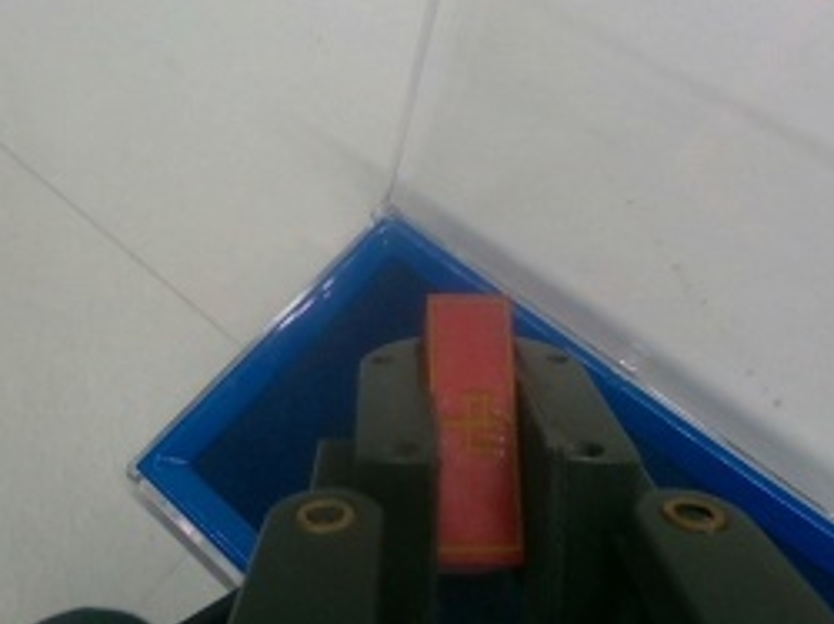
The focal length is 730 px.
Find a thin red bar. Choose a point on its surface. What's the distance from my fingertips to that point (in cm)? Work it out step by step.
Where the fingertips would meet: at (456, 401), depth ≈ 11.2 cm
Thin red bar: at (472, 425), depth ≈ 9.1 cm
Forward = object depth - fingertip depth = 9.1 - 11.2 = -2.1 cm
Right of the fingertips ≈ 0.0 cm
Down from the fingertips ≈ 0.2 cm
Distance = √(forward² + right² + down²) = √((-2.1)² + 0.0² + 0.2²) = 2.1 cm
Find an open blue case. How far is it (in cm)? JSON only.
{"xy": [245, 438], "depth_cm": 15.6}
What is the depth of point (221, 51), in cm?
22.2
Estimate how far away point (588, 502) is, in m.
0.08
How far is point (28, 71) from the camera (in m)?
0.23
